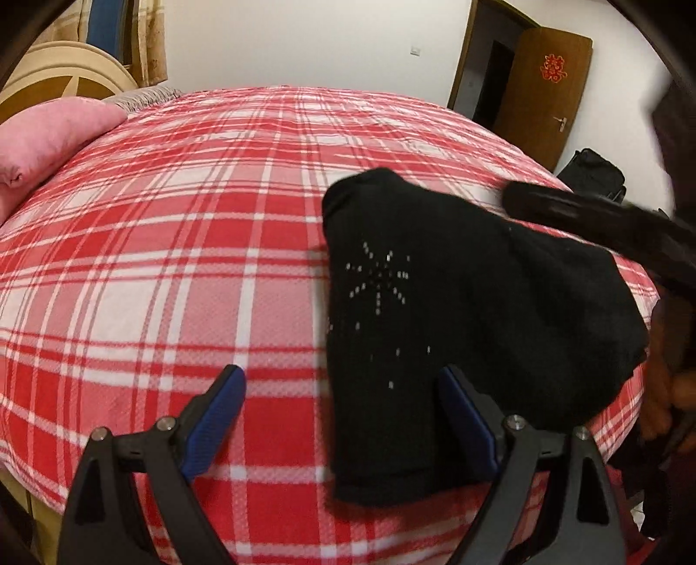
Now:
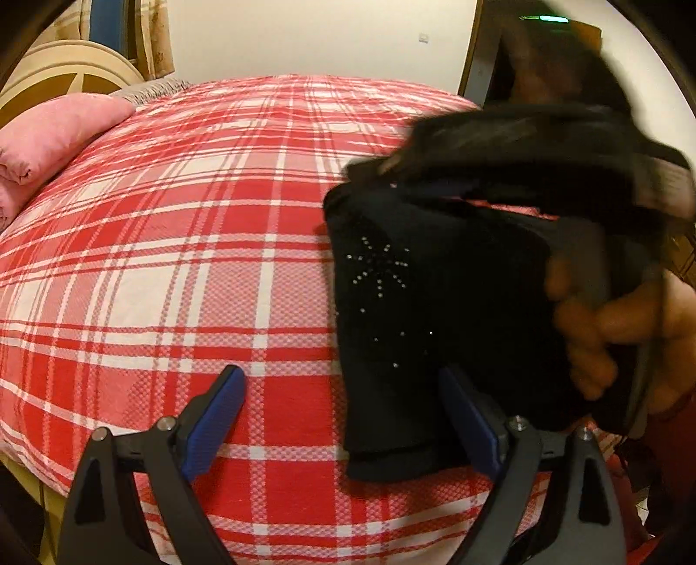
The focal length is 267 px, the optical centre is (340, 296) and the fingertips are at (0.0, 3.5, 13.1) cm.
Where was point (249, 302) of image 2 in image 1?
[230, 320]
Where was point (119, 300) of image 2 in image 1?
[101, 313]
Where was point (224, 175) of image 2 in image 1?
[209, 187]
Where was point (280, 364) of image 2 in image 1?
[261, 384]
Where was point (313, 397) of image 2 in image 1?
[296, 419]
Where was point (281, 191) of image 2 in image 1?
[265, 205]
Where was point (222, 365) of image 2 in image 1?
[202, 383]
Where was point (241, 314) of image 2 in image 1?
[221, 332]
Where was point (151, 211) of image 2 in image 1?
[135, 222]
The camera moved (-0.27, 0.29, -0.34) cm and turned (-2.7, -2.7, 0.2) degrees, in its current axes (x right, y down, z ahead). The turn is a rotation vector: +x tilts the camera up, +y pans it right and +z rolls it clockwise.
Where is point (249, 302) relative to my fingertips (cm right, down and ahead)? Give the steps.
Match in image 1: (230, 320)
Lens distortion: small
Corrected for the turn = (230, 320) rotated by (2.7, 2.7, -0.2) degrees = (245, 307)
Disparity in y = 307 - 302 = 5 px, too small to triangulate
Depth by eye ≈ 14.0 cm
Right of the camera = (x - centre x) * depth / focal length = (249 - 340) * 14.0 / 267 = -4.8 cm
Down from the camera = (y - centre y) * depth / focal length = (302 - 296) * 14.0 / 267 = 0.3 cm
Offset = (right, down, depth) - fingertips = (-4.8, 0.3, 14.0) - (0.0, 3.5, 13.1) = (-4.8, -3.2, 0.9) cm
If I closed now, would that point be between the fingertips? no
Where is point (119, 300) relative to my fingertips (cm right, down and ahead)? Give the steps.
Match in image 1: (101, 313)
Lens distortion: too large to triangulate
Depth by eye ≈ 12.9 cm
Right of the camera ≈ -14.3 cm
Down from the camera ≈ 0.2 cm
Offset = (right, down, depth) - fingertips = (-14.3, 0.2, 12.9) - (0.0, 3.5, 13.1) = (-14.3, -3.3, -0.2) cm
If I closed now, would that point be between the fingertips? no
